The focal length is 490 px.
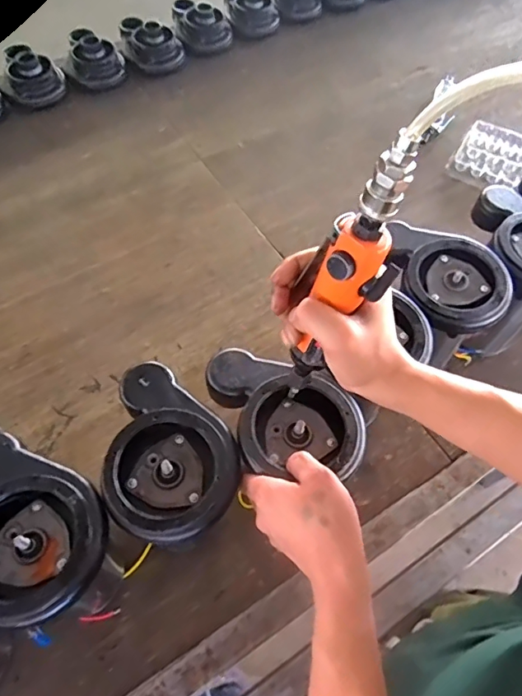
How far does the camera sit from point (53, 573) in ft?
1.32

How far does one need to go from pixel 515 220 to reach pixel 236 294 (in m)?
0.39

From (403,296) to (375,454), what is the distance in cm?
24.2

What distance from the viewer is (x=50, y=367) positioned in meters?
0.69

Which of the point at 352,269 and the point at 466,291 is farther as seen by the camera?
the point at 466,291

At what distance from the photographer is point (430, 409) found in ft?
1.19

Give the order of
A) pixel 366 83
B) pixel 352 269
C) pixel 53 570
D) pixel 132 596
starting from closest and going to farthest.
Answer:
1. pixel 352 269
2. pixel 53 570
3. pixel 132 596
4. pixel 366 83

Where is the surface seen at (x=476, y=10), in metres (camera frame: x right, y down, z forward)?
(0.546, -0.857, 1.231)

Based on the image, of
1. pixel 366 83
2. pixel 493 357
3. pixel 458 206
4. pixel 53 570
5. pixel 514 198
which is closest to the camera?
pixel 53 570

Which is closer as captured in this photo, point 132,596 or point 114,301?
point 132,596

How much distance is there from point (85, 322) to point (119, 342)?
65 mm

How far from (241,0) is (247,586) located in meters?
1.19

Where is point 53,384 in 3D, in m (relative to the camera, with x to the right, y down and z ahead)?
(-0.289, 0.051, 0.675)

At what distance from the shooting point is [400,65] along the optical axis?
1.07 metres

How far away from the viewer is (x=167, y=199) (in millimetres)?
865

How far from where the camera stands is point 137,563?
1.856 feet

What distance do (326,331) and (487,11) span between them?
133.2 centimetres

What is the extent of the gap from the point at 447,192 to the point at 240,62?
553 millimetres

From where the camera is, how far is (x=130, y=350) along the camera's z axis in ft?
2.31

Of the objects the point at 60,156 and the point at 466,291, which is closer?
the point at 466,291

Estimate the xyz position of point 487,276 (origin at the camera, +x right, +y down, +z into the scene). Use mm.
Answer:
(255, -80, 547)

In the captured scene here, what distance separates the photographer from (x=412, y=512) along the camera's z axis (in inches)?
23.55

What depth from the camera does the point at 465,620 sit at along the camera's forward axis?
1.466ft
